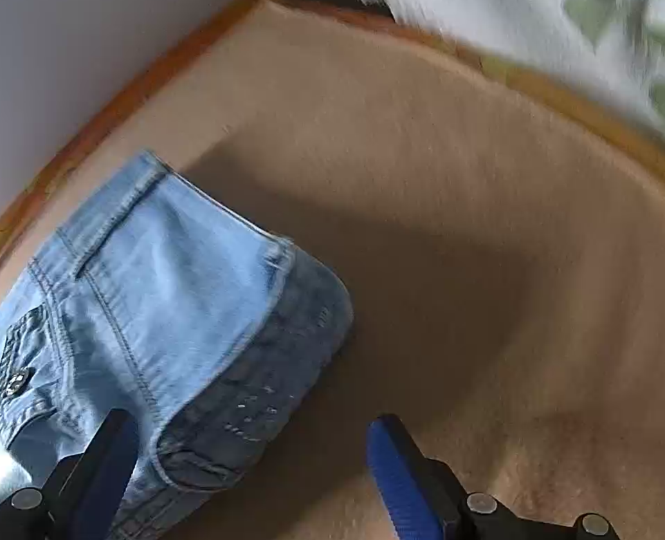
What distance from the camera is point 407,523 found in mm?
76

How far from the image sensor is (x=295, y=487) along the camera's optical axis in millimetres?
135

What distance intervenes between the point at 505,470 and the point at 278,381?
0.08 meters

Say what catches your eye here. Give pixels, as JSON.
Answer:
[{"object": "light blue denim pants", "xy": [162, 302]}]

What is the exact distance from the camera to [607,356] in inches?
4.77

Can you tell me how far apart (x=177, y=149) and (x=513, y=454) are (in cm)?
25.0

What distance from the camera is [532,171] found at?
164 millimetres

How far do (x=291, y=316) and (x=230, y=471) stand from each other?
5.5cm

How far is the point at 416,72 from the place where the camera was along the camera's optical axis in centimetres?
21.5

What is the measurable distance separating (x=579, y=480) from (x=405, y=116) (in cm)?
17.3

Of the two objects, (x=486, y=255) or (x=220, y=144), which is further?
(x=220, y=144)

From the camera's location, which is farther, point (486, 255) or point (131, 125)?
point (131, 125)

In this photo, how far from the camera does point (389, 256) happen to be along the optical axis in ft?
0.55

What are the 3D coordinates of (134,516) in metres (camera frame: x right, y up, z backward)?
(-0.064, -0.084, -0.116)

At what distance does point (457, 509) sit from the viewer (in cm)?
6.9

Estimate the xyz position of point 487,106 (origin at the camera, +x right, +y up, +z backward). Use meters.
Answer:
(0.078, 0.079, -0.189)

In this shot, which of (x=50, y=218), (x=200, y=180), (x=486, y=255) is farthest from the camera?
(x=50, y=218)

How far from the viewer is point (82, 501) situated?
63mm
